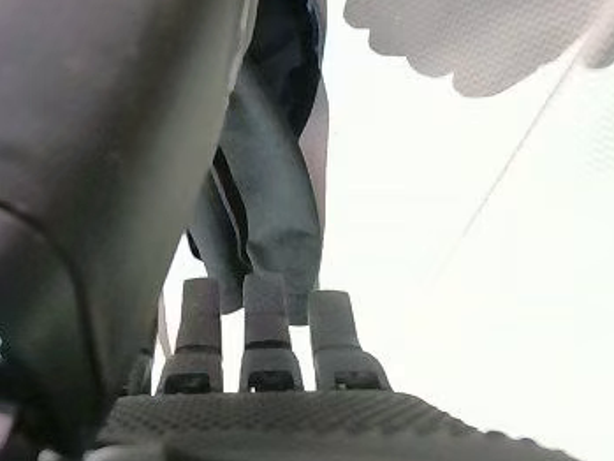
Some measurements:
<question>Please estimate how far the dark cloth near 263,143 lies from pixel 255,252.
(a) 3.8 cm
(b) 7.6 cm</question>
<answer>(b) 7.6 cm</answer>
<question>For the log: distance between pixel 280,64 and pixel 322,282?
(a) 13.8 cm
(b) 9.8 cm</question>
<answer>(a) 13.8 cm</answer>
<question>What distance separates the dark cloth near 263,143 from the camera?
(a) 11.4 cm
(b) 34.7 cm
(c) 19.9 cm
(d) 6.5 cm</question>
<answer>(b) 34.7 cm</answer>
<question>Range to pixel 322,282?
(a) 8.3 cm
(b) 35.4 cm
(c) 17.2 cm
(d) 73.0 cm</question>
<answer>(b) 35.4 cm</answer>
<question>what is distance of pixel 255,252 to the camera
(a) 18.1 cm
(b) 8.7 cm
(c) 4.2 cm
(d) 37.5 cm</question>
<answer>(d) 37.5 cm</answer>
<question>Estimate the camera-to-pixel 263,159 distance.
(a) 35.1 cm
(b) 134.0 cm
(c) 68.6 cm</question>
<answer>(a) 35.1 cm</answer>
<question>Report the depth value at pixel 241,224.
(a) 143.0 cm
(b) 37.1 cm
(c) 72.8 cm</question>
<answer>(b) 37.1 cm</answer>
